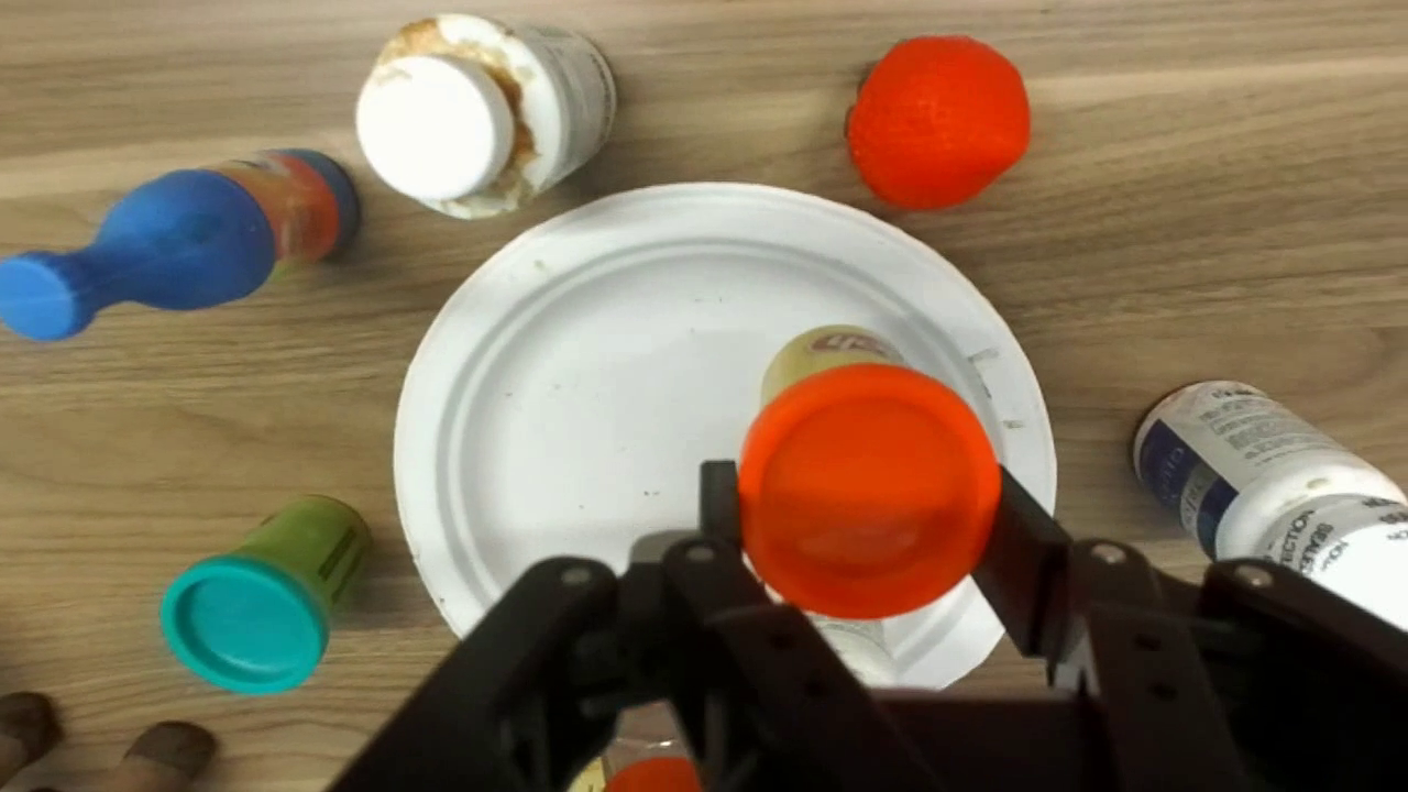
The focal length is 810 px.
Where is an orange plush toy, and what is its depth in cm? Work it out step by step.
Location: (939, 122)
Edges: (847, 123), (1030, 123)
Size in the image = 1030 - 847 = 183 px
Physical size ~ 4.5 cm
Depth = focal length * physical size / size in the image = 810 * 4.5 / 183 = 19.9 cm
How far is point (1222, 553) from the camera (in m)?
0.222
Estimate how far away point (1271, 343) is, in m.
0.258
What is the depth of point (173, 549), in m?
0.312
